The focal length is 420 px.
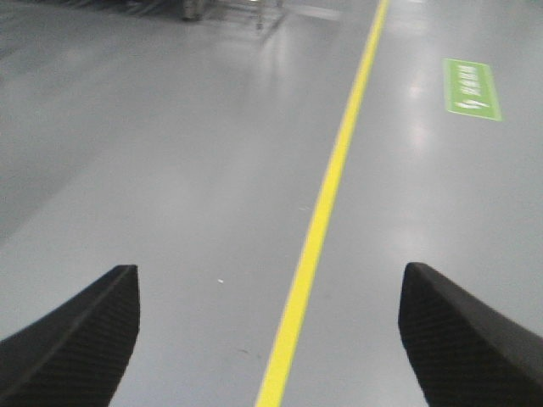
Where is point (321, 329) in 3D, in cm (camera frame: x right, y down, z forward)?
(14.4, 40.7, 122.3)

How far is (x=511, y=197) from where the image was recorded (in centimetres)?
174.7

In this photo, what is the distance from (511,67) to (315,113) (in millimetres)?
1543

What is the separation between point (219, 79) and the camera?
2426 mm

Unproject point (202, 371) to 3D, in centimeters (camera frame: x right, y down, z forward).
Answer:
(-18.0, 47.8, 110.4)

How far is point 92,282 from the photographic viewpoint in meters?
1.295

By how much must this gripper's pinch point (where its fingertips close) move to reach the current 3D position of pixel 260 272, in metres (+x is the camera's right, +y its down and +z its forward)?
(-0.037, 0.241, 1.245)

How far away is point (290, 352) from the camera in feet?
3.811

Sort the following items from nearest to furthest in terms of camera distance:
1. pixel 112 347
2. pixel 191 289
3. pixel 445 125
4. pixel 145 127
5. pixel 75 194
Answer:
pixel 112 347
pixel 191 289
pixel 75 194
pixel 145 127
pixel 445 125

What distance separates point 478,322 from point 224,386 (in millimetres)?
1114

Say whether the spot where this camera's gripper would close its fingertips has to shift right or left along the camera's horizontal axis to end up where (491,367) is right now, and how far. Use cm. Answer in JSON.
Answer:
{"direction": "right", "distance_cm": 4.0}

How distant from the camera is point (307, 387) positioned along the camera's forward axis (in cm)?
109.2

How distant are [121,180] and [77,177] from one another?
173 millimetres

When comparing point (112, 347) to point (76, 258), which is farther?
point (76, 258)

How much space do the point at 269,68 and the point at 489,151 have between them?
4.309 feet

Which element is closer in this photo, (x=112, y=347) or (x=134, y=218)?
(x=112, y=347)

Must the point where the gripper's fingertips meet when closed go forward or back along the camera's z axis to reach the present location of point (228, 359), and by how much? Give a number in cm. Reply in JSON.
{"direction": "forward", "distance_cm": 101.3}

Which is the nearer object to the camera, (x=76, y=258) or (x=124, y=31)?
(x=76, y=258)

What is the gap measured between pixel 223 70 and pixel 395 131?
3.553 feet

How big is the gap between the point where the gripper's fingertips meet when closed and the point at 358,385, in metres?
1.122

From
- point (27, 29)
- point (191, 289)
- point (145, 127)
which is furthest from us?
point (27, 29)

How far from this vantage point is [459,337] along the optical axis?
3.52 inches

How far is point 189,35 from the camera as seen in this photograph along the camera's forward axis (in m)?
2.920

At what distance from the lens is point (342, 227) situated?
155.1cm

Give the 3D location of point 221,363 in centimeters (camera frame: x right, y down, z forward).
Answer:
(-13.2, 46.4, 112.4)

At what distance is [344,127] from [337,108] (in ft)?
0.634

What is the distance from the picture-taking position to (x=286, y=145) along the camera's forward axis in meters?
1.939
